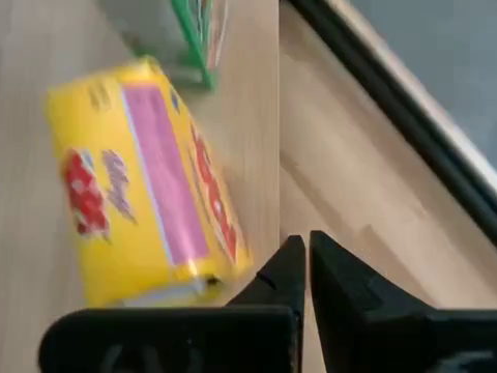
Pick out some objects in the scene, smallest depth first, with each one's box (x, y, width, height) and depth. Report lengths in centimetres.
1. yellow snack box: [48, 59, 205, 248]; 9.0 cm
2. green plastic container: [98, 0, 130, 88]; 17.1 cm

